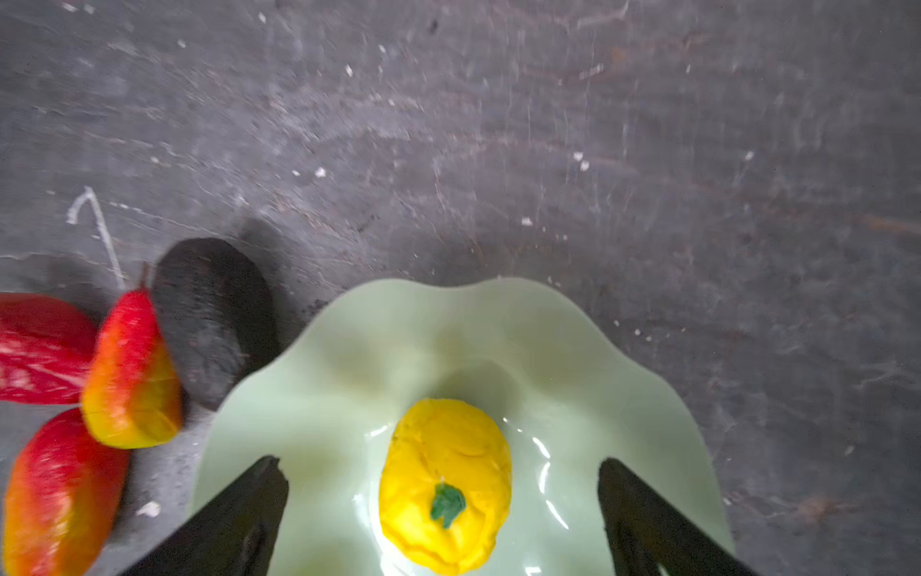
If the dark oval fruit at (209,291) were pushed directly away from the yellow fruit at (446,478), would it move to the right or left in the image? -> Left.
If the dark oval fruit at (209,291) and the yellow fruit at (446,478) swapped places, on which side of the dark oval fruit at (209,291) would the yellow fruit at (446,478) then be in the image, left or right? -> Left.
